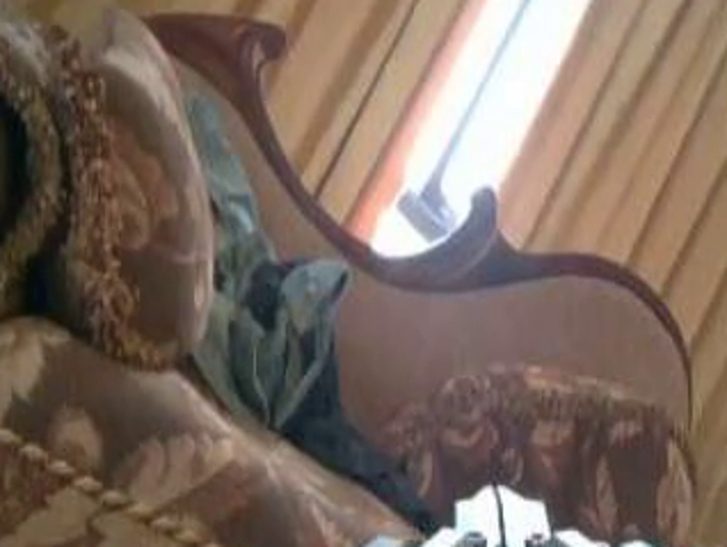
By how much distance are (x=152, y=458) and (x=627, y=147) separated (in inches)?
84.57

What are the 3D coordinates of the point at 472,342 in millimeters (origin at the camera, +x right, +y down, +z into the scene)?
(264, 121, 1755)

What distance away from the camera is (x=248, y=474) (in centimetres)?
79.1

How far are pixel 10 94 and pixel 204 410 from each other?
30.2 centimetres

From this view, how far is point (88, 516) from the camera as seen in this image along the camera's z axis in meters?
0.69

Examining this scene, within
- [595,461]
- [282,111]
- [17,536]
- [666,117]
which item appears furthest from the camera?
[666,117]

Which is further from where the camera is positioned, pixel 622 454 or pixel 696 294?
pixel 696 294

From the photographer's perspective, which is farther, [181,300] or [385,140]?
[385,140]

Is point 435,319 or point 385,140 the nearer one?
point 435,319

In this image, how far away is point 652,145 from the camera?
2.53 m

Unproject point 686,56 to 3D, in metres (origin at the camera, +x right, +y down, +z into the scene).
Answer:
(1.163, -0.587, 2.540)

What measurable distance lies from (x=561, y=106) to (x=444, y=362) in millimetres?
1038

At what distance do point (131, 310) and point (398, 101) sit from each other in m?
1.54

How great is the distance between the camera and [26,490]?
0.68 metres

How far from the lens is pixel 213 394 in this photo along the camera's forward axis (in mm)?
1162

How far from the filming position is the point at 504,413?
1.51 m

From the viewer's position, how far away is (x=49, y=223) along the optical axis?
777 millimetres

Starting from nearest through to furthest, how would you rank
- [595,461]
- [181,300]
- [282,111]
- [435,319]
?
[181,300], [595,461], [435,319], [282,111]

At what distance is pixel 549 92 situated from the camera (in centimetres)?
243.1

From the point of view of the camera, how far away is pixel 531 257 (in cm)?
185.5

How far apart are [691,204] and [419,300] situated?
1.37m

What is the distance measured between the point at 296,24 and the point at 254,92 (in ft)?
1.94

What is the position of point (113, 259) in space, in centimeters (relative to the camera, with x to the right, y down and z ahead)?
(-24.8, -1.1, 79.0)
